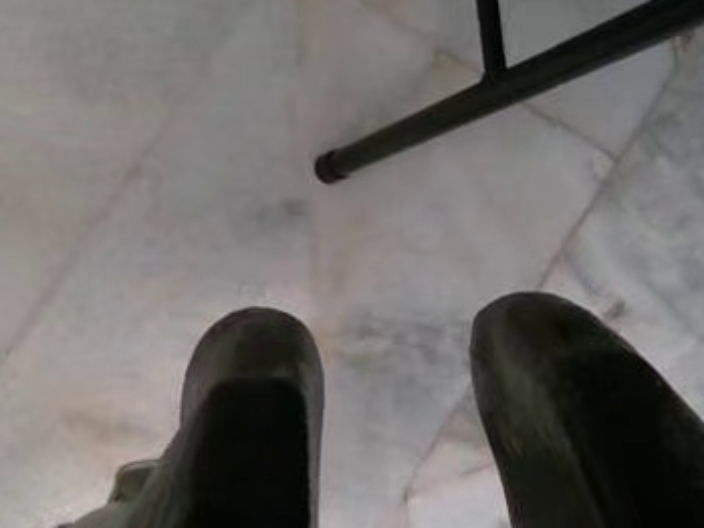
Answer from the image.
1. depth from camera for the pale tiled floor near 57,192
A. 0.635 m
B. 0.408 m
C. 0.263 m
A.
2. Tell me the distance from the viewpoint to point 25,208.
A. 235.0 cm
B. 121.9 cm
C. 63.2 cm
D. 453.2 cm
C.
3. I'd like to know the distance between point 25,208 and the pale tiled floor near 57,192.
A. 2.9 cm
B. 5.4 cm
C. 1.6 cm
A.
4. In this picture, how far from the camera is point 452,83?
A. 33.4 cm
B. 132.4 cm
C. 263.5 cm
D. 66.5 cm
D.
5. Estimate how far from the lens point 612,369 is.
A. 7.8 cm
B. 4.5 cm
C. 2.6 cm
A.
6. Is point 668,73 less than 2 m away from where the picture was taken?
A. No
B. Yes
B.
